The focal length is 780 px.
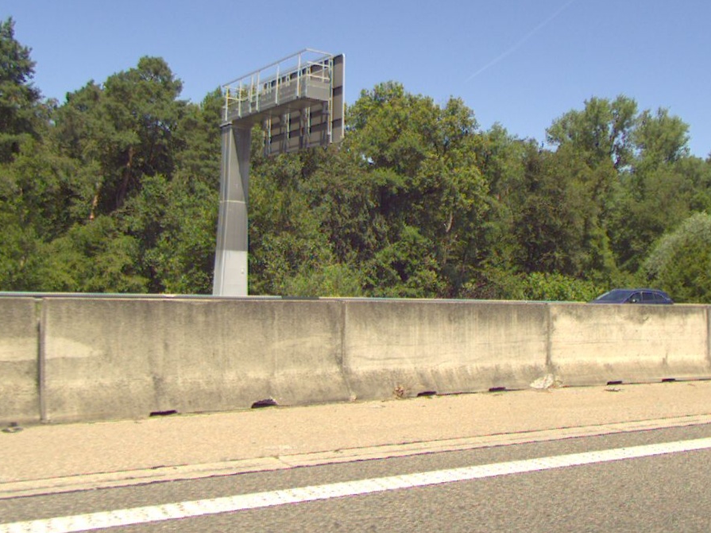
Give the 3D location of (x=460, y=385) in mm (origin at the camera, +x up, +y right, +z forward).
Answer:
(-1493, 1353, 10193)

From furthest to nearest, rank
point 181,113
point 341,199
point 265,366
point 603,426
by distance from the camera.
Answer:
1. point 341,199
2. point 181,113
3. point 265,366
4. point 603,426

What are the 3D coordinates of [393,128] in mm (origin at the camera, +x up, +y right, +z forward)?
(12595, 3563, 74909)

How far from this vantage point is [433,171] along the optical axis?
7720cm

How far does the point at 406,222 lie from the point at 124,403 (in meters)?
67.4

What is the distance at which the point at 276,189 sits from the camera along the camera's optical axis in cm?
3844

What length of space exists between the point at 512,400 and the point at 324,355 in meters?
2.30

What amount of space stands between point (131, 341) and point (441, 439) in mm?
3253

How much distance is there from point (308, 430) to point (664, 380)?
260 inches

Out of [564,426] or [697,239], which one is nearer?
[564,426]

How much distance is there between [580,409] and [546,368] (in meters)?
2.13

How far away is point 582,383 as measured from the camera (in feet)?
36.0

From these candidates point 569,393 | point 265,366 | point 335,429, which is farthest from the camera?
point 569,393

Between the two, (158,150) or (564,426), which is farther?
(158,150)

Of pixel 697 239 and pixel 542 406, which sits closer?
pixel 542 406

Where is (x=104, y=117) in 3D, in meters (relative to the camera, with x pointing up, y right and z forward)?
(11.44, -20.19, 62.42)

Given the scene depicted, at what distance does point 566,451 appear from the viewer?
271 inches

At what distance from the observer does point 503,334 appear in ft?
35.8

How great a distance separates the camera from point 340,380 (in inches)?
363

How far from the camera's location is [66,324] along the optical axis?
756 centimetres

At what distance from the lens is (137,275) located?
53520mm

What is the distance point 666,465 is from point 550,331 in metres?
4.99

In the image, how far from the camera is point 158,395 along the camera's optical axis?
7901mm
